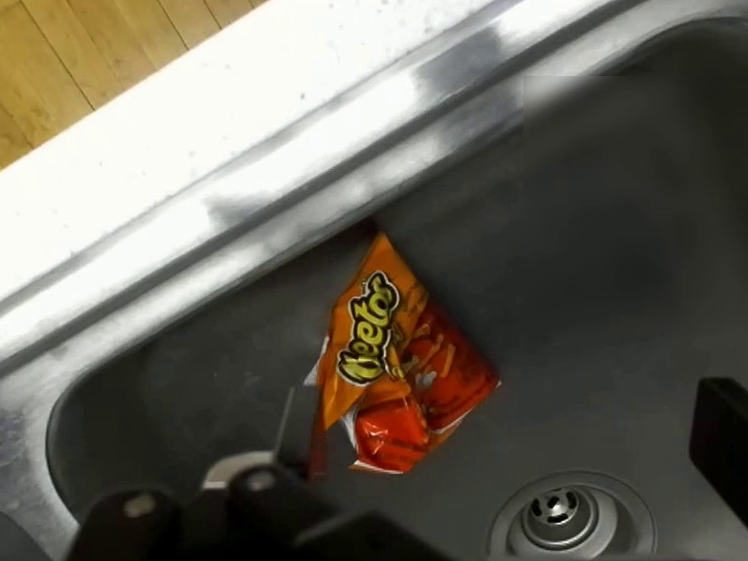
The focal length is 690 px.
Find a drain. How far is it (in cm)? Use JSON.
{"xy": [575, 515], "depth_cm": 47.2}
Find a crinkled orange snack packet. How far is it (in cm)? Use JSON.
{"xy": [408, 377], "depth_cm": 38.4}
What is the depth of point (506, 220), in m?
0.39
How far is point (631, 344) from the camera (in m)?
0.42
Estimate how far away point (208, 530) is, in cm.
11.0
